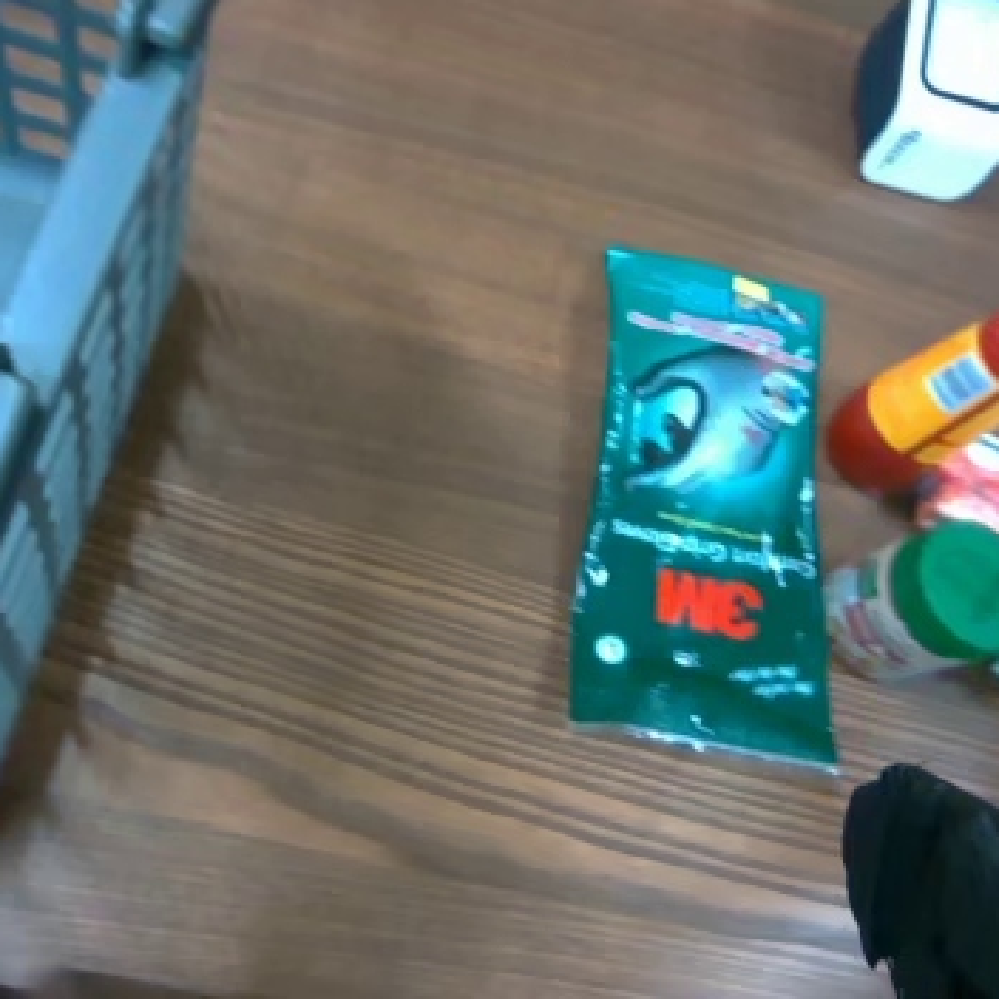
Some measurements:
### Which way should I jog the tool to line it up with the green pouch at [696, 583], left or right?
right

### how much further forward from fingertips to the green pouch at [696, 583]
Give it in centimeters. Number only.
34.1

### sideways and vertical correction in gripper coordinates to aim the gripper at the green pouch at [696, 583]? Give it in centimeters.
right 14.1 and down 18.3

